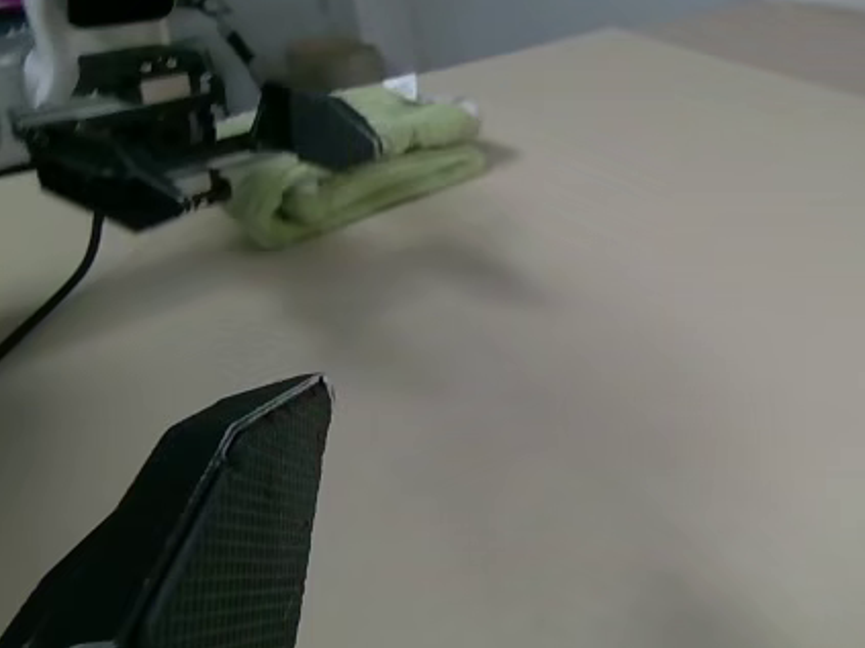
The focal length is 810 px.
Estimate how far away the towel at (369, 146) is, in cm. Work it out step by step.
True size ≈ 15.5 cm
Opposite edges: (229, 200), (472, 108)
Size in the image = sqrt((472 - 229)^2 + (200 - 108)^2) = 260 px
Depth = focal length * true size / size in the image = 810 * 15.5 / 260 = 48.3 cm
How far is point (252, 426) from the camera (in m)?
0.077
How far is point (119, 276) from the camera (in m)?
0.445
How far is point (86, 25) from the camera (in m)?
0.299
